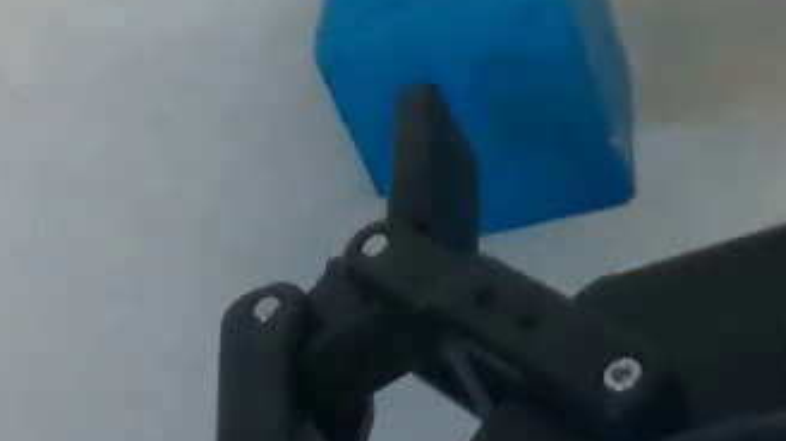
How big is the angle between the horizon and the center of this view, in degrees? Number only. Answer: 51
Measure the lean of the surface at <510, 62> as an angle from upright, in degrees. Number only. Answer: 87
